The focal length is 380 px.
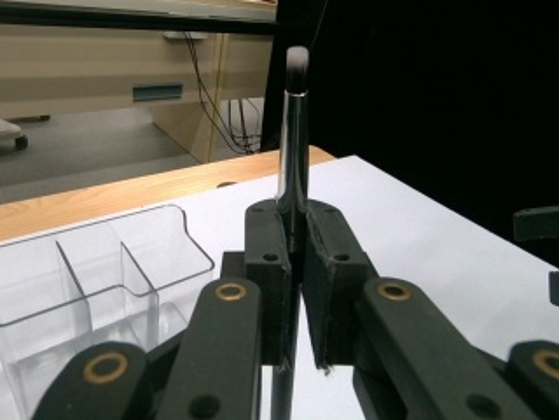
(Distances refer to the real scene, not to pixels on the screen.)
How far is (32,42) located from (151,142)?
0.823 metres

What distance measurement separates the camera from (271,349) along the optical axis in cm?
8.2

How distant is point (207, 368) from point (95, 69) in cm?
147.3

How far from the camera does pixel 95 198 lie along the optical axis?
456mm

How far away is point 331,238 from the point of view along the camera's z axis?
3.45 inches

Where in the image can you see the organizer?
(82, 289)

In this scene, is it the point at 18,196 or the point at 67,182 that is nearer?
the point at 18,196

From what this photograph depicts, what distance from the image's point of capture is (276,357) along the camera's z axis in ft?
0.270

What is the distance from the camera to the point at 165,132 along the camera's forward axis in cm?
204.4

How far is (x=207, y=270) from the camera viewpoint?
9.64 inches

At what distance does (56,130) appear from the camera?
5.973ft

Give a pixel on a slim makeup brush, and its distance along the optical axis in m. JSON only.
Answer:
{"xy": [294, 149], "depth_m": 0.094}

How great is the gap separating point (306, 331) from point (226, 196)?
0.709ft

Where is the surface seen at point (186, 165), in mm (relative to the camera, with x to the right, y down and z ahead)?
(-449, -214, 1784)

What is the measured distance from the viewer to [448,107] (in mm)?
1172

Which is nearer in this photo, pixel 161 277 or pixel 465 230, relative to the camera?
pixel 161 277

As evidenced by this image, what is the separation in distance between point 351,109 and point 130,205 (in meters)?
1.172

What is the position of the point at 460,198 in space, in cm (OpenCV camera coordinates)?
(55.9, -3.6, 121.8)

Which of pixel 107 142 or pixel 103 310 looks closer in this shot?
pixel 103 310
